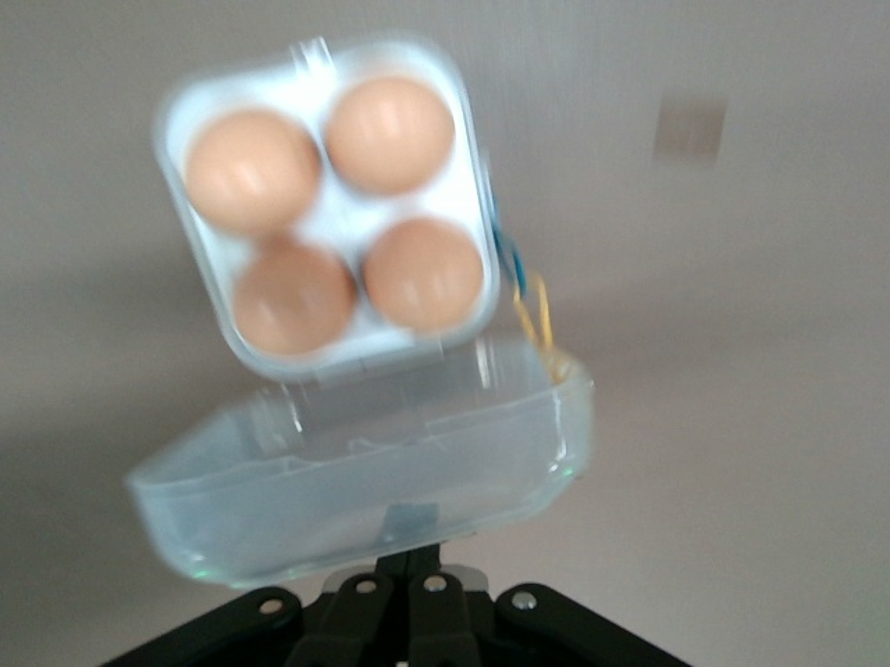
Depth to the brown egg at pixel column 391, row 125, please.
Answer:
It's roughly 16.5 centimeters from the lens.
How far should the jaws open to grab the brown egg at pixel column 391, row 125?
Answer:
I'd estimate 4.0 centimeters.
